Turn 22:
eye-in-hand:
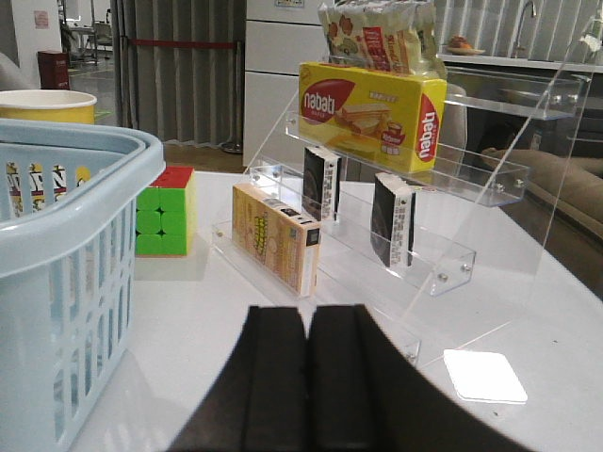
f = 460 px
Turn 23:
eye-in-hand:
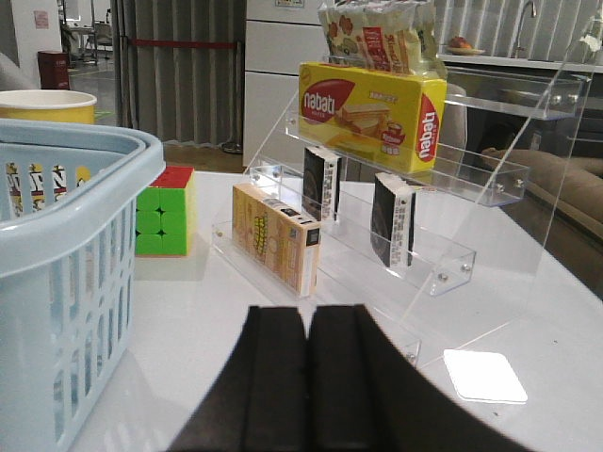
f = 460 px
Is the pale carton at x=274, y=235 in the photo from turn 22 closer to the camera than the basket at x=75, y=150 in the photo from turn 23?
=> no
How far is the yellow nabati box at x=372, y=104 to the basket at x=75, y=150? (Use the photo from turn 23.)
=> roughly 28.6 cm
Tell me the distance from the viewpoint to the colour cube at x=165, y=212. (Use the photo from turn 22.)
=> roughly 55.3 cm
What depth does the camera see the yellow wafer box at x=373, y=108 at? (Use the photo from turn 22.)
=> roughly 48.5 cm
